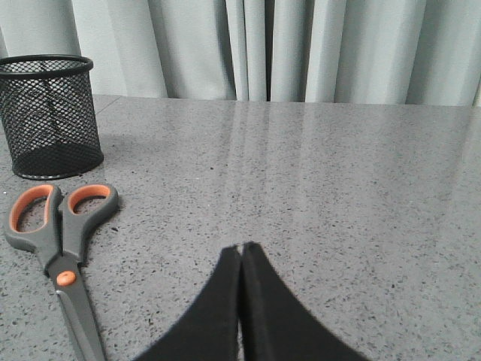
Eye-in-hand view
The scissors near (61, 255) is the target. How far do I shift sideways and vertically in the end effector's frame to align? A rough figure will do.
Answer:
It's 12 cm to the left and 6 cm down in the gripper's frame.
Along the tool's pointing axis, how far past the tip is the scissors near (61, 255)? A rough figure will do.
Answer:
11 cm along the approach axis.
